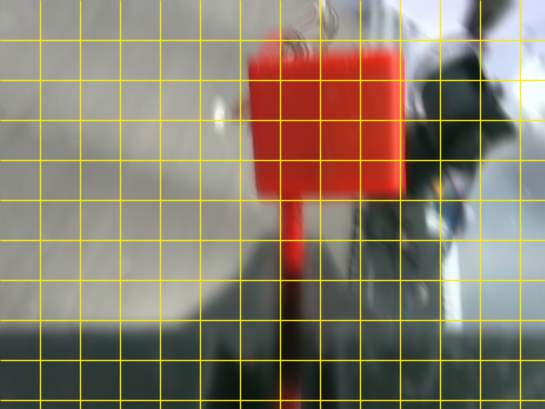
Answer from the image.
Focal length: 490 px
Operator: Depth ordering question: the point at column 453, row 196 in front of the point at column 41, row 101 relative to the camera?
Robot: No.
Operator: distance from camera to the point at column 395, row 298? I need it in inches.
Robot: The depth is 17.4 inches.
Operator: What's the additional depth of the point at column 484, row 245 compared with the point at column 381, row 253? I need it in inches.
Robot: 3.4 inches behind.
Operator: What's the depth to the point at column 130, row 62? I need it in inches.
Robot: 16.7 inches.
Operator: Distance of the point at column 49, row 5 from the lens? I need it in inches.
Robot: Roughly 16.1 inches from the viewpoint.
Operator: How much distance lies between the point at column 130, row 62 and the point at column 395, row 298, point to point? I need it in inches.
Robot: Straight line: 12.3 inches.
